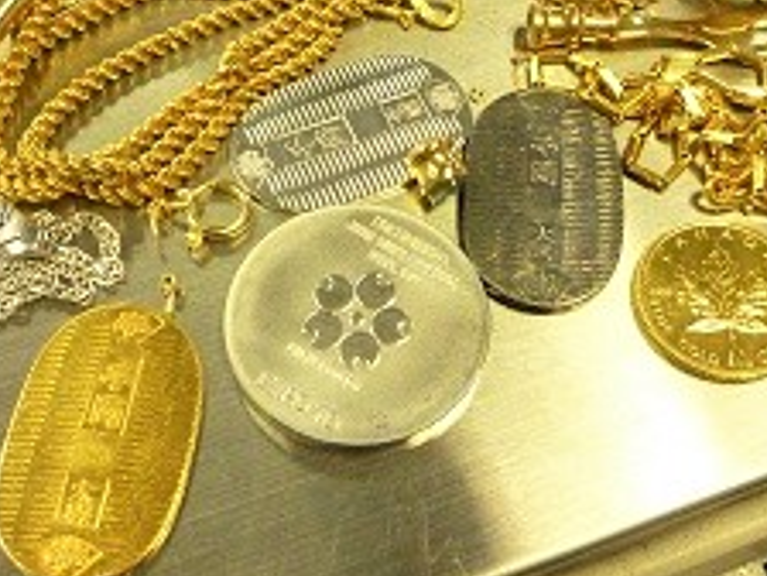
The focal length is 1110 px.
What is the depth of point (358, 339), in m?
0.12
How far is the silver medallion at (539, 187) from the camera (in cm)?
13.7
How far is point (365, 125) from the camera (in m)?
0.14
